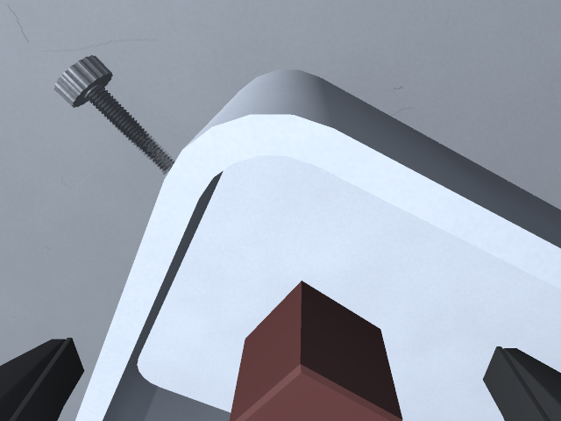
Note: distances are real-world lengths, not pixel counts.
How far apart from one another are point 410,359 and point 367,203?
2.46 inches

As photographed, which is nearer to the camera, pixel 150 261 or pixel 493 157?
pixel 150 261

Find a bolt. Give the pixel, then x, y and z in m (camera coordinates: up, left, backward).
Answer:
(89, 87), at (0.027, 0.042, -0.079)

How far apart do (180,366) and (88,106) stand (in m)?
0.094

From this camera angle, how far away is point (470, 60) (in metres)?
0.080

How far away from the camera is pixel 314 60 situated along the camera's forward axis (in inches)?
3.23

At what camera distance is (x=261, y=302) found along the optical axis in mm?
113

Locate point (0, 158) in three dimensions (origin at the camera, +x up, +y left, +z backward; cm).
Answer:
(1.5, 7.8, -9.9)

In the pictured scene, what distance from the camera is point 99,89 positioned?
0.081m

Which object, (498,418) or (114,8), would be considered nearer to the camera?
(114,8)

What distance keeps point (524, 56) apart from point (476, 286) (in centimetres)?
6.3

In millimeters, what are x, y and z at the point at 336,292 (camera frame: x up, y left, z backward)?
(-25, -17, -110)

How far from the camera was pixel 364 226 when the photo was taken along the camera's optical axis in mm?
98

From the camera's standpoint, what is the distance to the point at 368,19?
0.254 ft

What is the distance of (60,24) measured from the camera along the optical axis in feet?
0.268

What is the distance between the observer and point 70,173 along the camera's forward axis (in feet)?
0.327

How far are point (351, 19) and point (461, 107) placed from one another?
3.3 centimetres

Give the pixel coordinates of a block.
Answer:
[315, 365]

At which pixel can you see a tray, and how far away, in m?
(330, 250), 0.103 m

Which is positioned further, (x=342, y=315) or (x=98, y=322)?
(x=98, y=322)
